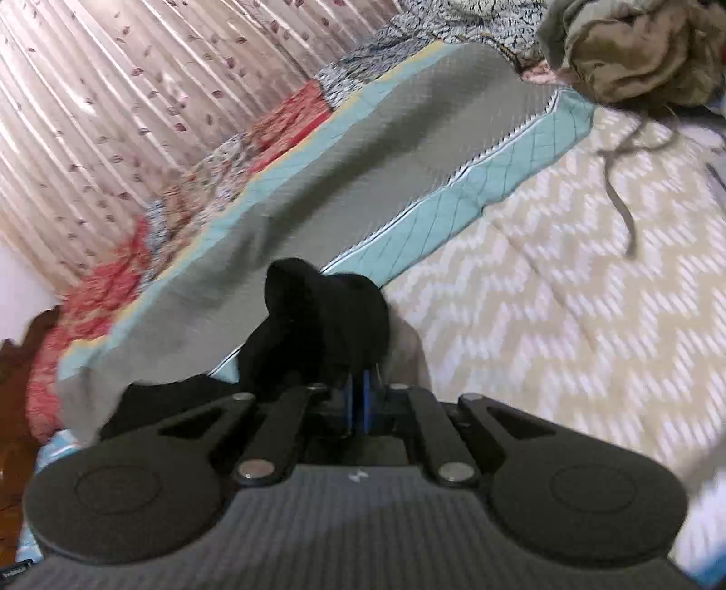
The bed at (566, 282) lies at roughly 209 mm from the camera.
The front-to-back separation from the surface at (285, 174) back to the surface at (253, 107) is 496 mm.
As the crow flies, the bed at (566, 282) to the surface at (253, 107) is 1191 mm.
